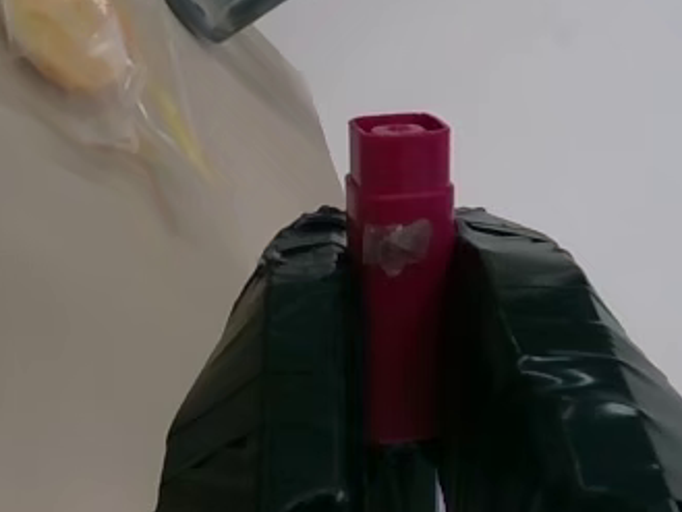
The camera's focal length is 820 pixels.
Operator: Tell me the distance from the viewpoint to the cap at x=401, y=216. Round it.
Robot: 0.08 m
Operator: If you measured straight from point x=210, y=237 to the cap at x=401, y=216 with a ruler, what would you get? Round it.
Robot: 0.31 m
Operator: is point x=452, y=465 behind point x=30, y=61 depth-wise
(Y/N)
Robot: N
Operator: I'd like the distance from the camera to point x=210, y=237. Round it.
Robot: 0.39 m
Operator: Point x=537, y=237 or point x=1, y=164, farther from camera?
Robot: Point x=1, y=164
Operator: Camera-to-point x=504, y=343 range? Round it.
Robot: 0.07 m
